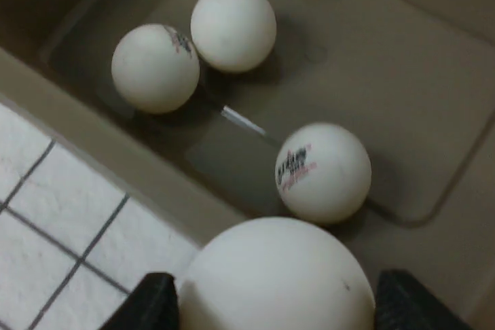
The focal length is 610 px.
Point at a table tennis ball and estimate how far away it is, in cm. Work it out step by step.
Location: (231, 16)
Endpoints: (196, 46), (271, 8)
Size in pixels = sqrt((271 - 196)^2 + (46 - 8)^2) = 84 px
True size ≈ 3.9 cm
Distance from the camera = focal length * true size / size in pixels = 610 * 3.9 / 84 = 28.3 cm
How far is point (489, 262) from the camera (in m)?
0.260
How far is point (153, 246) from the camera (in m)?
0.276
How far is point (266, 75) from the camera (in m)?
0.306
